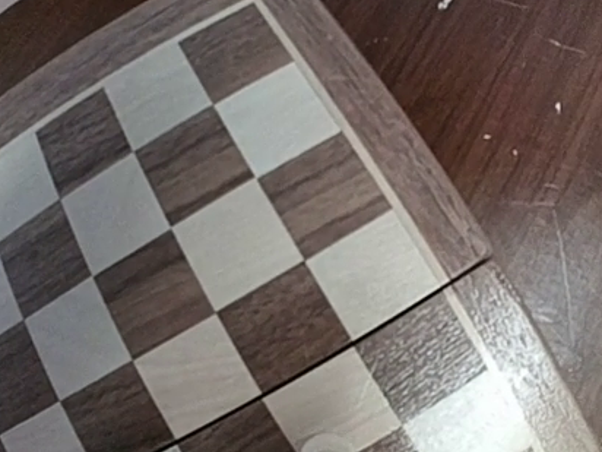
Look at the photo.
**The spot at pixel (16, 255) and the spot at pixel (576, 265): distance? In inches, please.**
7.9 in.

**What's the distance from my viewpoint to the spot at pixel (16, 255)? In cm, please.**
15.0 cm.

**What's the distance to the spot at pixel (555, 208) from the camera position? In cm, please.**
16.9 cm.

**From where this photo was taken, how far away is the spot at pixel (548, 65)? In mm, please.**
181 mm.

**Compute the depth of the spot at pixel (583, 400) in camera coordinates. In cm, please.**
15.4 cm.

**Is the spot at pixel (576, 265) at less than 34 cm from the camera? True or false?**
True.

